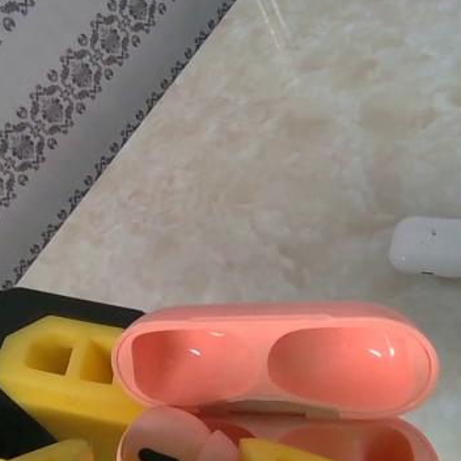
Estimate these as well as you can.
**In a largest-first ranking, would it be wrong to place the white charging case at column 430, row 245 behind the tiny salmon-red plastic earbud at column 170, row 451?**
Yes.

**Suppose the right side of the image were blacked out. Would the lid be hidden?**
Yes.

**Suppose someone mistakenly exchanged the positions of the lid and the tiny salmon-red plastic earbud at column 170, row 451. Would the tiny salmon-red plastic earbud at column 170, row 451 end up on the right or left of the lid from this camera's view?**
Right.

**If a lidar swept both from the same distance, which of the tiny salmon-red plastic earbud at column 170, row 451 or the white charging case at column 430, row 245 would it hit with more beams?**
The white charging case.

